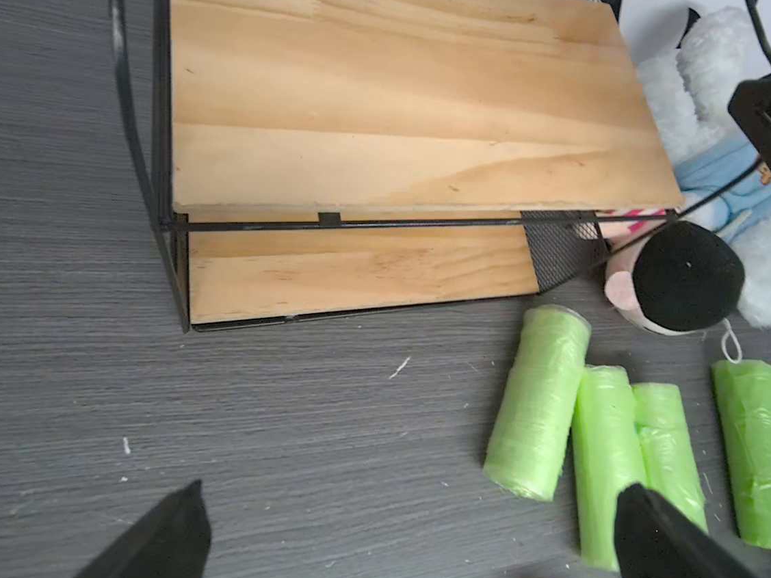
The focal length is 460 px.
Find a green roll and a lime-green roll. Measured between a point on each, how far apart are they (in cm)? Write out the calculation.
Green roll: at (529, 436), depth ≈ 33.8 cm
Lime-green roll: at (661, 421), depth ≈ 37.6 cm
Difference in the image plane ≈ 11.9 cm
Depth difference = 37.6 − 33.8 = 3.8 cm
Distance = √(difference in the image plane² + depth difference²) = √(11.9² + 3.8²) = 12.5 cm
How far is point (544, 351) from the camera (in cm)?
36.5
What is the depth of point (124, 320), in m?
0.31
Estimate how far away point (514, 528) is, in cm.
35.0
